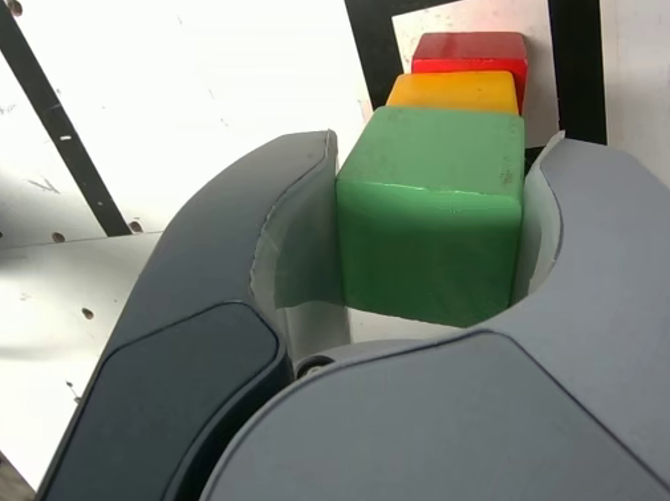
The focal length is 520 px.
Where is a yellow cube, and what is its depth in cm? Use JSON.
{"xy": [453, 90], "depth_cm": 16.8}
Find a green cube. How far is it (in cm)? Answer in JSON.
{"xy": [400, 210], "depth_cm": 10.9}
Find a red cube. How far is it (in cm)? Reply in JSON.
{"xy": [441, 51], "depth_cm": 19.2}
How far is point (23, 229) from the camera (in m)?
0.343
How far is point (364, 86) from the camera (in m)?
0.236
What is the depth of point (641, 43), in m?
0.199
